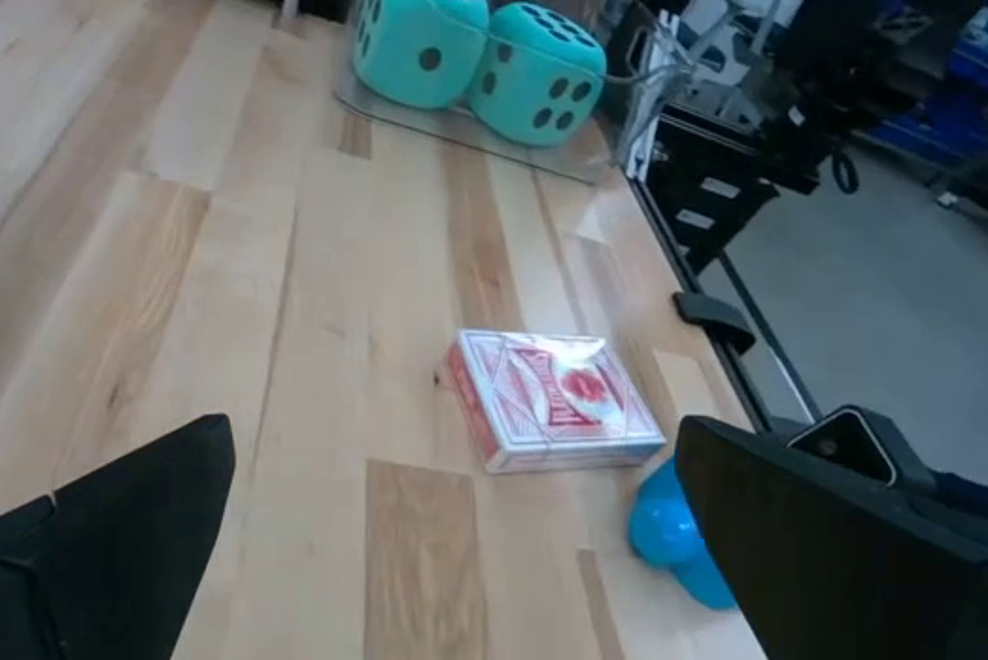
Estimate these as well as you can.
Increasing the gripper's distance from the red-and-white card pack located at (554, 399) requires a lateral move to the left.
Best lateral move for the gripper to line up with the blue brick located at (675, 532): right.
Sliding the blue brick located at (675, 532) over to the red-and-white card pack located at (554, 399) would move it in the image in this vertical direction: up.
